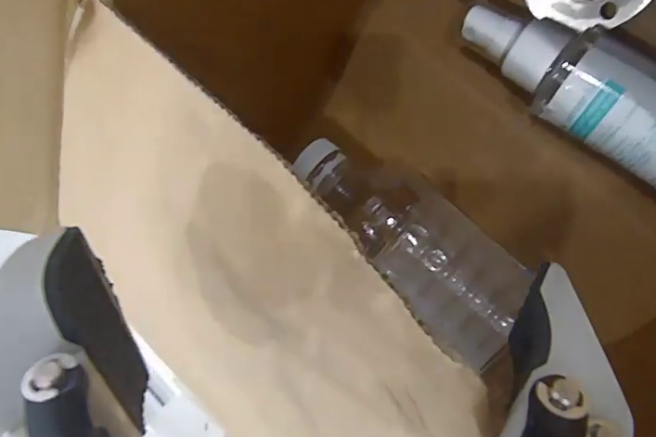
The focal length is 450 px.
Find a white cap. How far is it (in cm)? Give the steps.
Location: (527, 51)
Edges: (474, 6), (552, 63)
Size in the image = √((552 - 474)² + (63 - 6)²) = 97 px
Real size ≈ 4.2 cm
Depth = focal length · real size / size in the image = 450 · 4.2 / 97 = 19.5 cm
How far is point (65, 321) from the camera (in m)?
0.09
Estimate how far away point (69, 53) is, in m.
0.15
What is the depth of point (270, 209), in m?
0.12
